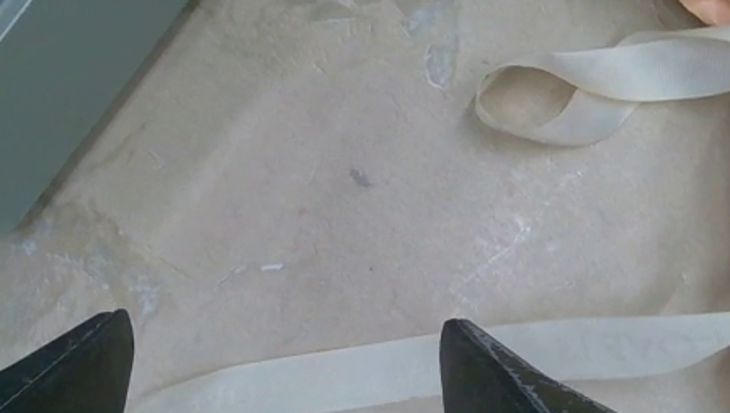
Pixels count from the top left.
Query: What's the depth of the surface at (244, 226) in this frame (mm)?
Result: 306
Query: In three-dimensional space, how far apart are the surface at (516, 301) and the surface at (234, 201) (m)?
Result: 0.127
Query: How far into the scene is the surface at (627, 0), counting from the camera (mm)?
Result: 313
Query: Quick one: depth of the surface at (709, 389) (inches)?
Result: 11.1
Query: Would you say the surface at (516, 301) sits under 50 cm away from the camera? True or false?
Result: true
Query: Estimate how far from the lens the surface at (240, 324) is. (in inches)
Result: 11.7
